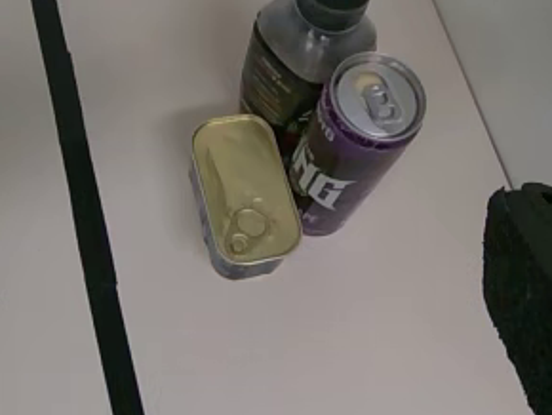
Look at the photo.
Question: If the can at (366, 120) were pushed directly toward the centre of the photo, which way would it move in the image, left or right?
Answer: Left

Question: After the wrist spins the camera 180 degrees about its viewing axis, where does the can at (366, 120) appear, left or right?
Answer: Left

